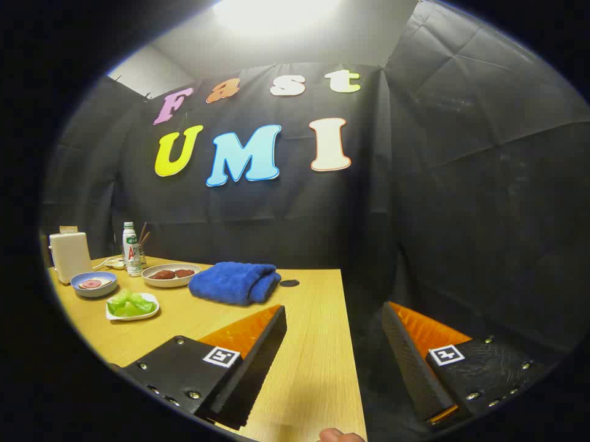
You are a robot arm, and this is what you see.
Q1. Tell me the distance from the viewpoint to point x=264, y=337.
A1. 0.084 metres

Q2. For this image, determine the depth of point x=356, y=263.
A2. 0.680 metres

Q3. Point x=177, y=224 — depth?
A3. 0.753 metres

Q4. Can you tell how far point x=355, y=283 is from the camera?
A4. 0.679 metres

